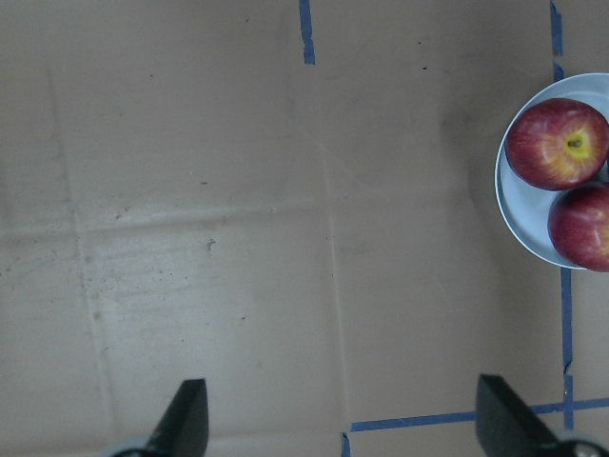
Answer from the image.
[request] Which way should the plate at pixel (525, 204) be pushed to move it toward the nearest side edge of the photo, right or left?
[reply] right
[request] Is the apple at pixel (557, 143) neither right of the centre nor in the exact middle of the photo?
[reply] no
